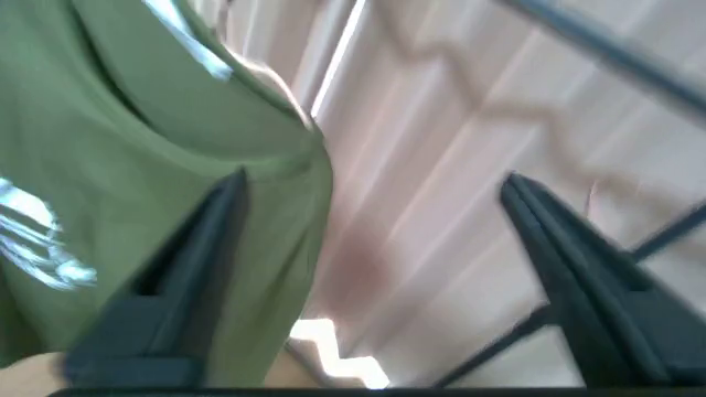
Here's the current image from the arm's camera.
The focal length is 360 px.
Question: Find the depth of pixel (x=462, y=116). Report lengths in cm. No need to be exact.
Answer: 67cm.

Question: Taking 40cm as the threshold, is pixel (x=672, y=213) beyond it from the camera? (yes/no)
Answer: Yes.

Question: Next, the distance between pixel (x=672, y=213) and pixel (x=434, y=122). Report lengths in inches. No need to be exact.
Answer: 17in.

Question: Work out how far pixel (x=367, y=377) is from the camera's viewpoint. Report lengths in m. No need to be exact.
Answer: 1.14m.

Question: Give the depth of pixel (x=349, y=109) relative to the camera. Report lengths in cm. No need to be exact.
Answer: 77cm.

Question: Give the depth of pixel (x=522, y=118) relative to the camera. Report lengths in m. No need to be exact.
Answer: 0.62m.

